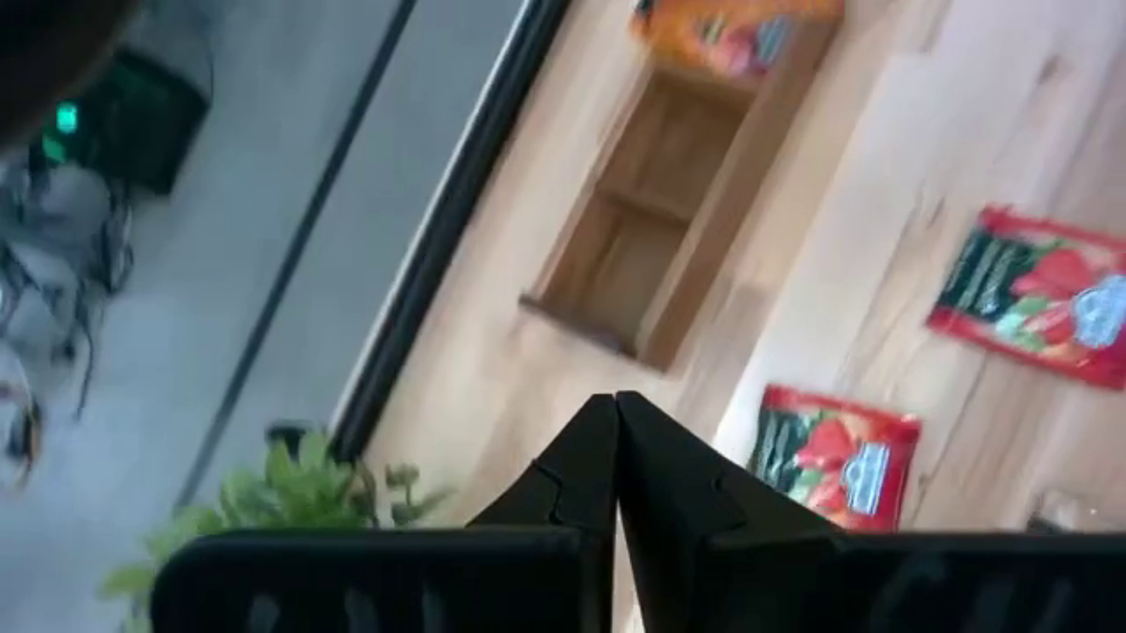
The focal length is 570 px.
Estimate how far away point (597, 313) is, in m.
0.36
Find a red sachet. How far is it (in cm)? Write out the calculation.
Pixel: (1033, 292)
Edge pixels: (1024, 358), (1069, 227)
Span in pixels = sqrt((1069 - 1024)^2 + (358 - 227)^2) = 139 px
True span ≈ 6.4 cm
Distance from the camera = focal length * true span / span in pixels = 570 * 6.4 / 139 = 26.2 cm
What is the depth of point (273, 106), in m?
2.15
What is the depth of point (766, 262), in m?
0.32
